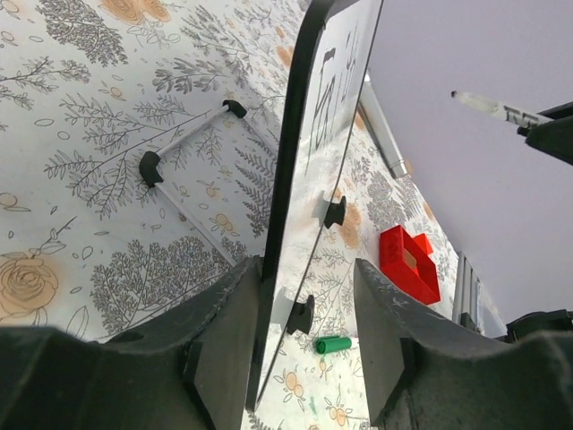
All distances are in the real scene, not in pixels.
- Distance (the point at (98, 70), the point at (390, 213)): 0.44 metres
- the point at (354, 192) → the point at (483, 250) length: 0.45 metres
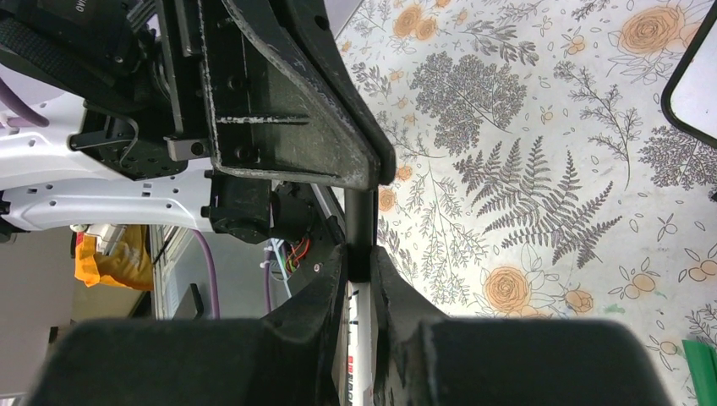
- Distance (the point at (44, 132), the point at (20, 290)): 1.69 metres
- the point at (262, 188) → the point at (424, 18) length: 0.30 metres
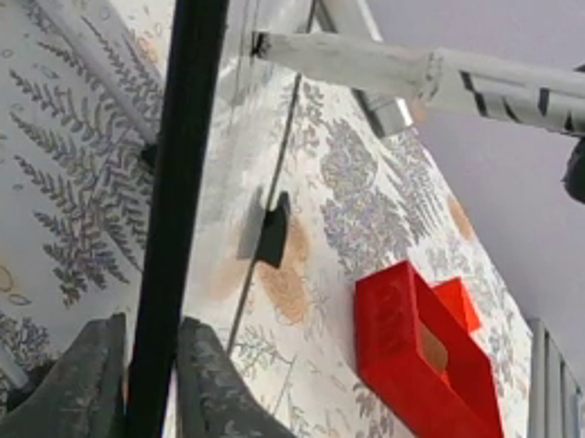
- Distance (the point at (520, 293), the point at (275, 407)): 0.51 metres
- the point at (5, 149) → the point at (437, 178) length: 0.52 metres
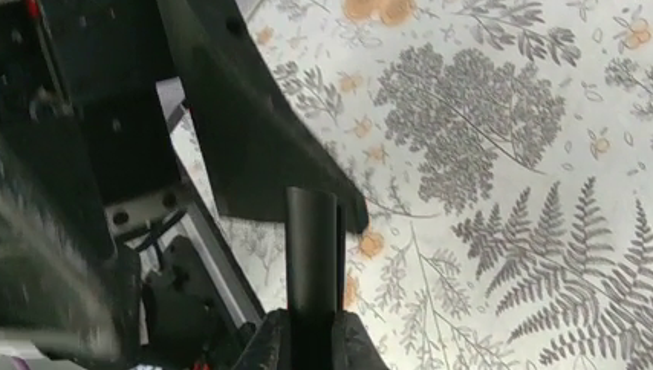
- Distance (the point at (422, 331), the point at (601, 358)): 0.11 metres
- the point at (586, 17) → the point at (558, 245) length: 0.14 metres
